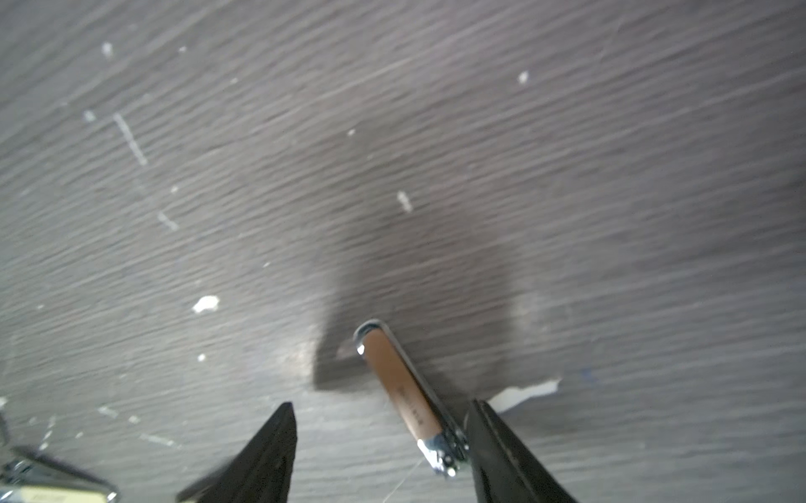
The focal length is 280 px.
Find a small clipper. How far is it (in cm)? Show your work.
Position in the image: (438, 434)
Edge pixels: (362, 324), (459, 466)
Span in the image = √((459 − 362)² + (466 − 324)²) = 172 px
Physical span ≈ 5.5 cm
Depth = focal length × physical span / span in the image = 280 × 5.5 / 172 = 9.0 cm
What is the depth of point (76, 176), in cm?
10.1
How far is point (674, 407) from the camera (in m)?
0.087
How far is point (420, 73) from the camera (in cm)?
7.7
